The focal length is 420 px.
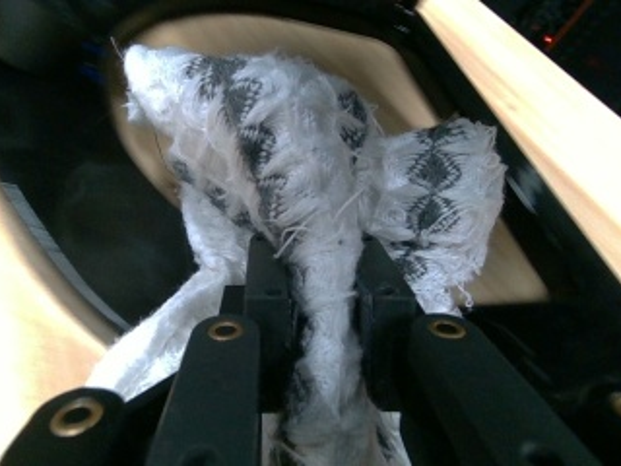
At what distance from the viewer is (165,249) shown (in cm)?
10.3

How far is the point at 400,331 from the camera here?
0.076 m

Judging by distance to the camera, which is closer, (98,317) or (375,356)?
(375,356)

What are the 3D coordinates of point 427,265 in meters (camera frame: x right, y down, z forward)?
(0.029, 0.008, 0.107)

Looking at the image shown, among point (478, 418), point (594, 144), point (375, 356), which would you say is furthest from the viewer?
point (594, 144)

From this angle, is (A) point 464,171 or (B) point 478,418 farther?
(A) point 464,171

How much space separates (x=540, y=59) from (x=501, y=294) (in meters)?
0.293

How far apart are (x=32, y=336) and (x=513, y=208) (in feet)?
0.647

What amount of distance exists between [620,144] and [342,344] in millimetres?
329

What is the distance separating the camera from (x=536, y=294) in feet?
0.582

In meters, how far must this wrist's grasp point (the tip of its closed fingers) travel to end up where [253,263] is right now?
0.031

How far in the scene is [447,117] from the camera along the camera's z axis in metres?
0.241

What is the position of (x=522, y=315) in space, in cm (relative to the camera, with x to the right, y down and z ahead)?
(7.9, 3.1, 16.5)

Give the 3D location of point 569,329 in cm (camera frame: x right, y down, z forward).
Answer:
(10.0, 3.7, 17.1)

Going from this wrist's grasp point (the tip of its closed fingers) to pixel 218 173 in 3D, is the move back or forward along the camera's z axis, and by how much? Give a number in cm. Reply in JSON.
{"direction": "back", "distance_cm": 2.2}

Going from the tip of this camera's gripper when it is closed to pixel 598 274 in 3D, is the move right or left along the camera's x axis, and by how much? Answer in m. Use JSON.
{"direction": "right", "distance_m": 0.126}

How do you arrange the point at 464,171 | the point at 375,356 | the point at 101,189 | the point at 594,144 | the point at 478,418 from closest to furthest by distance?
the point at 478,418 < the point at 375,356 < the point at 464,171 < the point at 101,189 < the point at 594,144

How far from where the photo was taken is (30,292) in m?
0.101

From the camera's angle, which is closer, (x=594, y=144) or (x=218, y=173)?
(x=218, y=173)

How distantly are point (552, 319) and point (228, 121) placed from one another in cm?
15.0

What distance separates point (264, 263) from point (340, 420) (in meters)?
0.032

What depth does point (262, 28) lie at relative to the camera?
0.750 ft

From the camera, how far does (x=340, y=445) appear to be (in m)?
0.077

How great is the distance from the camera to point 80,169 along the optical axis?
0.421 feet

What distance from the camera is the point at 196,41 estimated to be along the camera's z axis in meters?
0.197

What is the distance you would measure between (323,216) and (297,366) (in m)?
0.029

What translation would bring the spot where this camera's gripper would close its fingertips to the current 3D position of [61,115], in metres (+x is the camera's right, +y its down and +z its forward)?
(-0.085, -0.047, 0.025)
